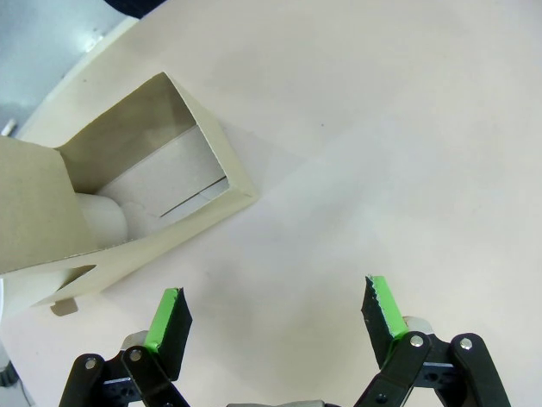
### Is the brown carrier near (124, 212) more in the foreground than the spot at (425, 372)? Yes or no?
No.

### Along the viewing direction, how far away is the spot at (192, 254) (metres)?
Roughly 0.248 metres.

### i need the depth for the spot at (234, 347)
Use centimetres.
Roughly 23.7 centimetres.

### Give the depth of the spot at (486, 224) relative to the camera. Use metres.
Roughly 0.218 metres.

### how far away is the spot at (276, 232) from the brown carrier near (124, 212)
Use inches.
Roughly 5.4 inches.

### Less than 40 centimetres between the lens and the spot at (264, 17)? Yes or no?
Yes.

